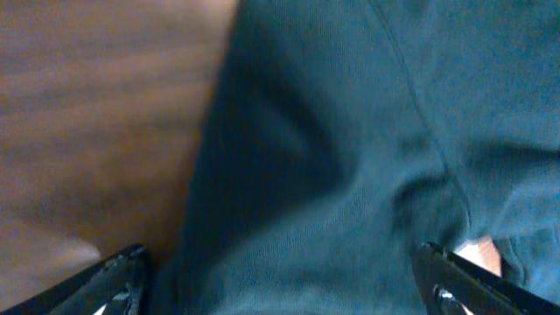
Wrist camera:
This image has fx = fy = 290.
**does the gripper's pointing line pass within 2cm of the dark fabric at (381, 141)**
no

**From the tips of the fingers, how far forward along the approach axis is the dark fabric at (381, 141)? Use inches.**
roughly 2in

